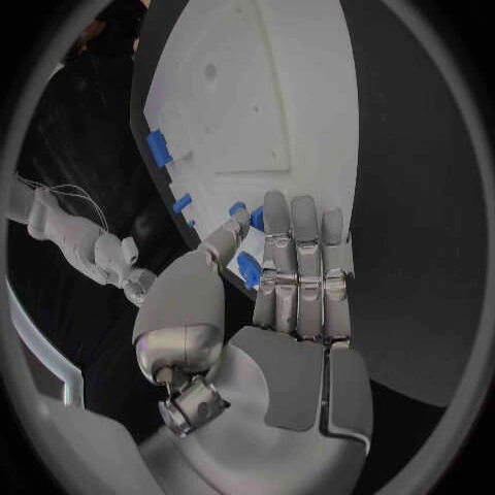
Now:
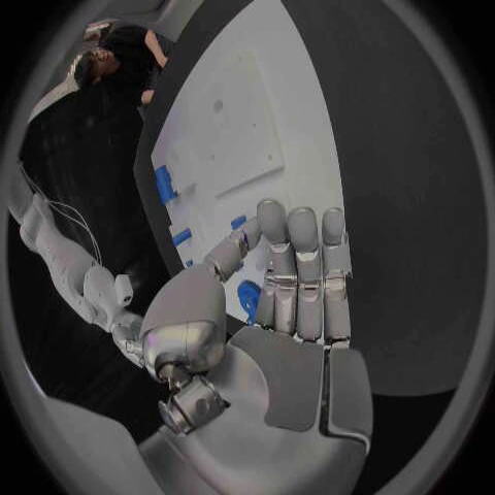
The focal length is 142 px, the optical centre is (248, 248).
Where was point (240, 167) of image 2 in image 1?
[240, 153]
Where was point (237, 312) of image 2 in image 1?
[238, 272]
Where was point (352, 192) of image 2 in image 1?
[364, 217]
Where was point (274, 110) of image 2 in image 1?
[285, 91]
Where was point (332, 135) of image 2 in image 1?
[358, 150]
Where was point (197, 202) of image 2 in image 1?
[196, 171]
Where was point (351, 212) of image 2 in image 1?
[357, 235]
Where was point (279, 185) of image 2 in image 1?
[284, 183]
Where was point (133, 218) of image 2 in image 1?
[133, 170]
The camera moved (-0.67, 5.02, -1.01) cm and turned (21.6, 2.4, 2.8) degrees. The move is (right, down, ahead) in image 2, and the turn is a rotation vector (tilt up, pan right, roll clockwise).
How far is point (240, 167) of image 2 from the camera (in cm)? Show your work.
In image 1: (240, 153)
Lens distortion: too large to triangulate
Depth by eye ≈ 14.5 cm
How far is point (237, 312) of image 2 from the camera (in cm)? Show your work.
In image 1: (238, 272)
Lens distortion: too large to triangulate
Depth by eye ≈ 29.8 cm
